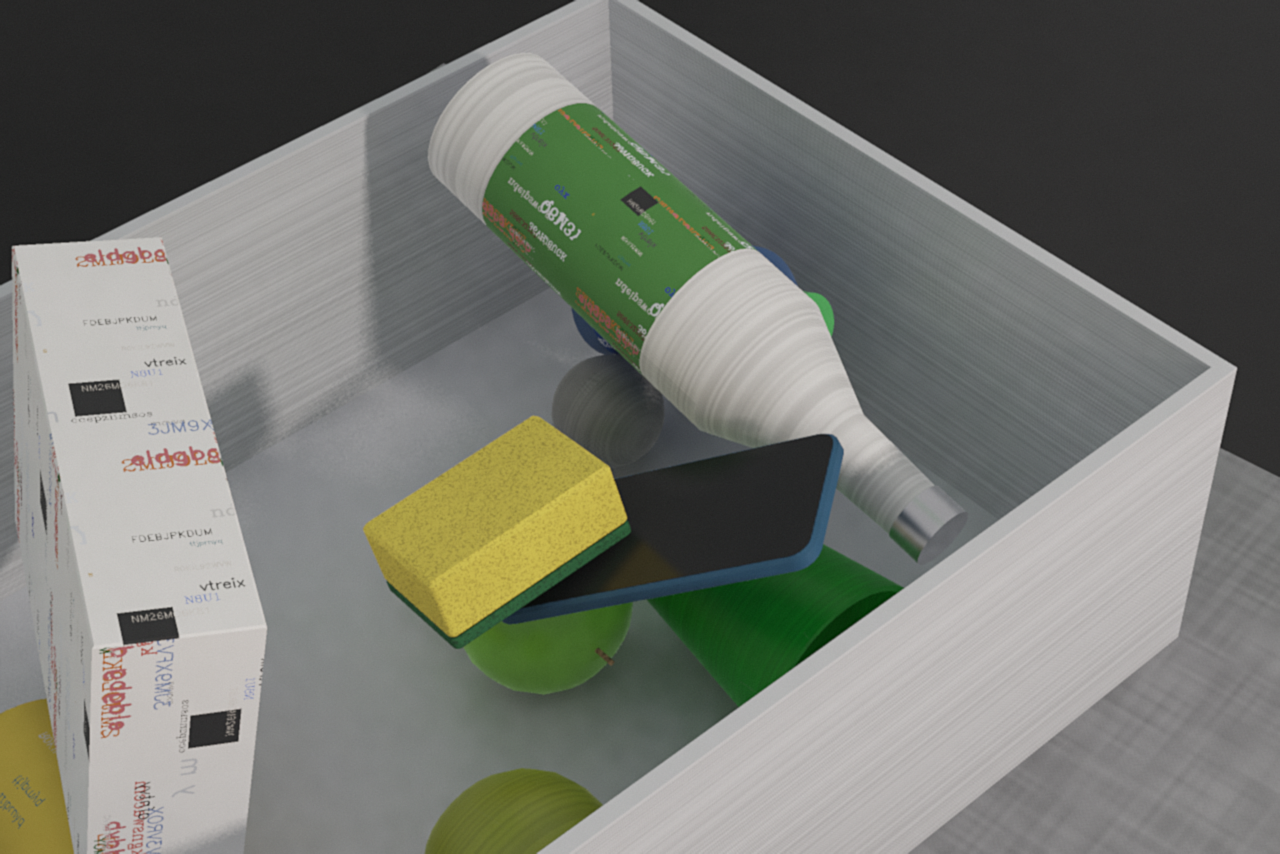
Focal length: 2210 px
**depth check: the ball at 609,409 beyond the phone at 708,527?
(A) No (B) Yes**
B

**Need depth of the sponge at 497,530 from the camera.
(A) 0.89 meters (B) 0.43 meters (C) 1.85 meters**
A

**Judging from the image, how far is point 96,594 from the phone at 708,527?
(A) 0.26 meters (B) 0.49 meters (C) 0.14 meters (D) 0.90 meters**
A

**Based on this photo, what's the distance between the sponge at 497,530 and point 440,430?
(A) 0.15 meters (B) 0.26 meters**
B

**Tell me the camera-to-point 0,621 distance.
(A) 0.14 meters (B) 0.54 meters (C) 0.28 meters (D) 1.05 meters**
D

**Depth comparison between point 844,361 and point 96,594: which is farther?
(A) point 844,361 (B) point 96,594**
A

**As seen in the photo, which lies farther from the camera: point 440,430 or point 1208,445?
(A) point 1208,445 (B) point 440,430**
B

